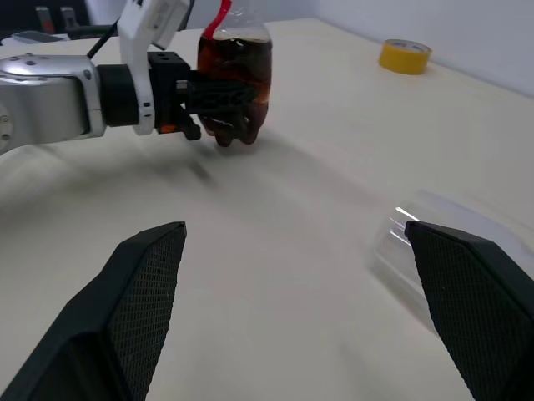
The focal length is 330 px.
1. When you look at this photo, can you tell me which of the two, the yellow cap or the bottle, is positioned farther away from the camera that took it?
The yellow cap is further away.
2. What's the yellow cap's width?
Something like 79 mm.
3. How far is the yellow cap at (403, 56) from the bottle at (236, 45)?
approx 407 mm
